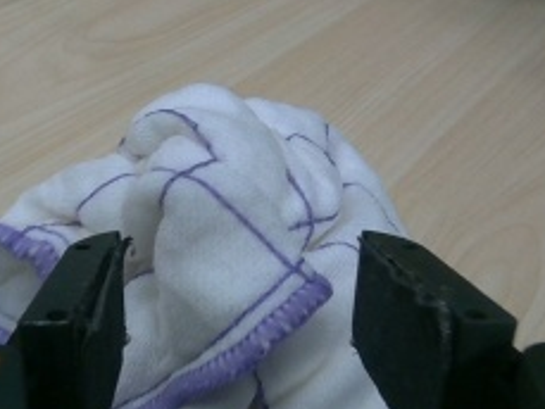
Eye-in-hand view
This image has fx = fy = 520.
> What's the camera-distance offset of the cloth at 220,258 beyond point 498,353?
roughly 0.042 m
> Tell me how far it is between point 529,274 and the cloth at 220,258.
roughly 0.126 m
> Estimate the distance from the camera to point 515,46.
roughly 0.285 m
> Can you tell me whether point 184,243 or point 529,274 is closer to the camera?
point 184,243
> How far apart are point 515,46 and point 448,381 in real space, point to point?
roughly 0.257 m
> For this image, determine the depth of point 496,174.
roughly 0.220 m
> how far point 184,243 from point 498,353
roughly 0.065 m
